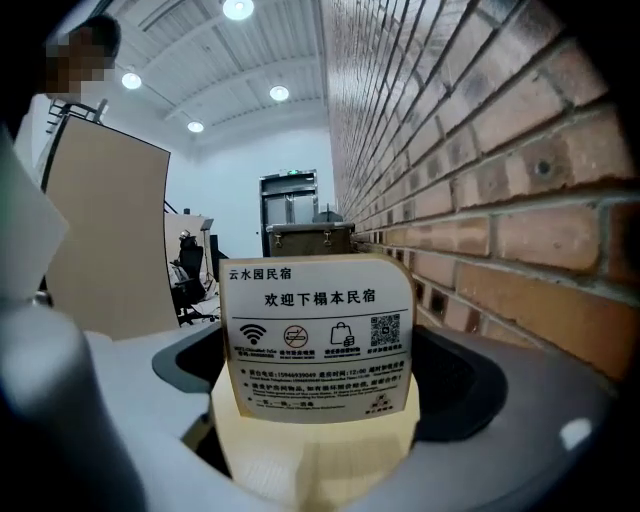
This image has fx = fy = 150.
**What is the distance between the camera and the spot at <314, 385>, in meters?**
Estimated at 0.078 m.

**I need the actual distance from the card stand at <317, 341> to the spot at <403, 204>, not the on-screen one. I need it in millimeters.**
About 380 mm, straight-line.

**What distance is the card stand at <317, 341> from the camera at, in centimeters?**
Maybe 8.0 cm.

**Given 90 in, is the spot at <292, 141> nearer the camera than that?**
No.

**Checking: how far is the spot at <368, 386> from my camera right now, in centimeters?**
It's about 7.6 cm away.

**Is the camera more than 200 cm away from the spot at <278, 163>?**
Yes.

